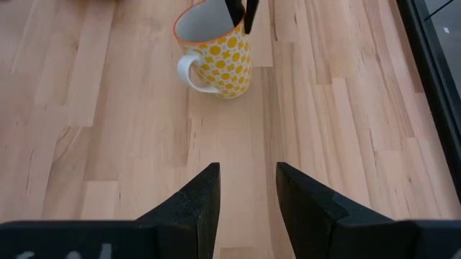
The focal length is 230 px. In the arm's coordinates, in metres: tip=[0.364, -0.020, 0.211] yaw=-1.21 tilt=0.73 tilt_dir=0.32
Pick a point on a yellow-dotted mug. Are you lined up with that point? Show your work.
Yellow-dotted mug: at (213, 42)
Spot straight below the gripper: (230, 204)
Error right in the picture ≈ -0.025 m
Error up in the picture ≈ 0.154 m
Picture right, in the arm's axes = (cos(yaw), sin(yaw)) = (cos(-1.21), sin(-1.21)) = (0.353, -0.936)
Picture up, in the arm's axes = (-sin(yaw), cos(yaw)) = (0.936, 0.353)
Move = error right · picture right + error up · picture up = -0.025 · (0.353, -0.936) + 0.154 · (0.936, 0.353) = (0.135, 0.078) m
Target = tip + move = (0.364, -0.020) + (0.135, 0.078) = (0.499, 0.058) m
Length of the move = √(0.135² + 0.078²) = 0.156 m
Lined up (within 0.02 m)? 0.156 ≥ 0.02, so no
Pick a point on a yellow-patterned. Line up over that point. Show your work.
Yellow-patterned: at (223, 71)
Spot straight below the gripper: (230, 204)
Error right in the picture ≈ -0.013 m
Error up in the picture ≈ 0.149 m
Picture right, in the arm's axes = (cos(yaw), sin(yaw)) = (cos(-1.21), sin(-1.21)) = (0.353, -0.936)
Picture up, in the arm's axes = (-sin(yaw), cos(yaw)) = (0.936, 0.353)
Move = error right · picture right + error up · picture up = -0.013 · (0.353, -0.936) + 0.149 · (0.936, 0.353) = (0.135, 0.065) m
Target = tip + move = (0.364, -0.020) + (0.135, 0.065) = (0.499, 0.045) m
Length of the move = √(0.135² + 0.065²) = 0.150 m
Lined up before moving (within 0.02 m)? 0.150 ≥ 0.02, so no
